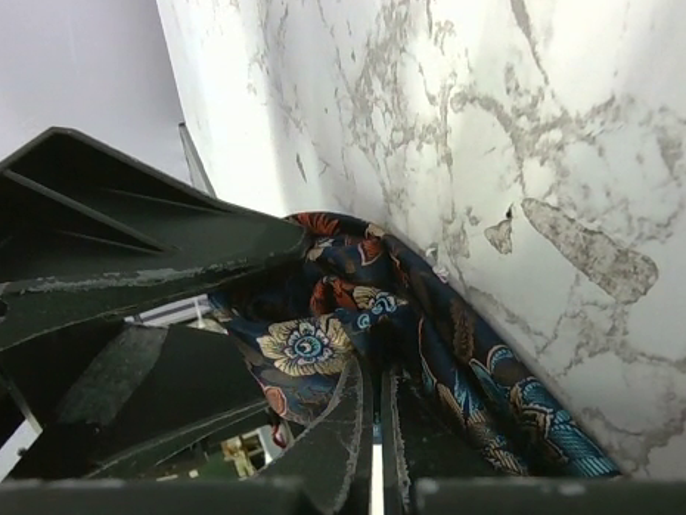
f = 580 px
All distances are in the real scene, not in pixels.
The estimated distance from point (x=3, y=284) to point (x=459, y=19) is 11.5 cm.
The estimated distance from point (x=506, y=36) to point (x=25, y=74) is 57.5 cm.
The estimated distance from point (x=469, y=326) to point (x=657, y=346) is 4.6 cm.
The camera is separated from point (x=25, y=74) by 55.1 cm.
